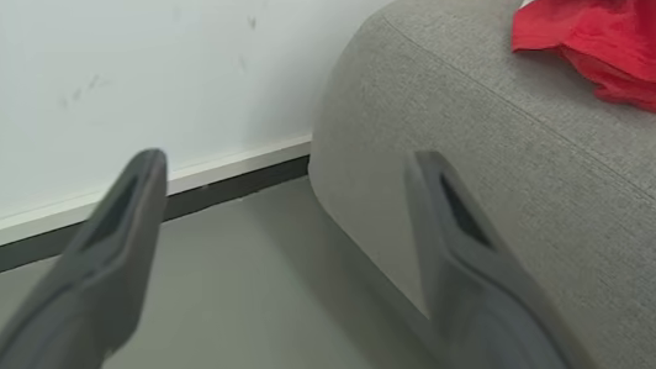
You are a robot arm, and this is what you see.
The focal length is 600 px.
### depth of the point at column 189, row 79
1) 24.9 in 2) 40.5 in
1) 24.9 in

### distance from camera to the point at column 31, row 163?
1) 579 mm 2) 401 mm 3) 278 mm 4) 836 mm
1) 579 mm

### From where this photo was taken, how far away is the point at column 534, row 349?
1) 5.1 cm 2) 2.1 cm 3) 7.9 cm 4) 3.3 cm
3) 7.9 cm

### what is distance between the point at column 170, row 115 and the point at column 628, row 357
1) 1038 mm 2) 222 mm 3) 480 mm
3) 480 mm

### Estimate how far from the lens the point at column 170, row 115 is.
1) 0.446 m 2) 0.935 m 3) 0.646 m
3) 0.646 m

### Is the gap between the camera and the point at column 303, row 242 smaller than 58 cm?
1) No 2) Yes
1) No

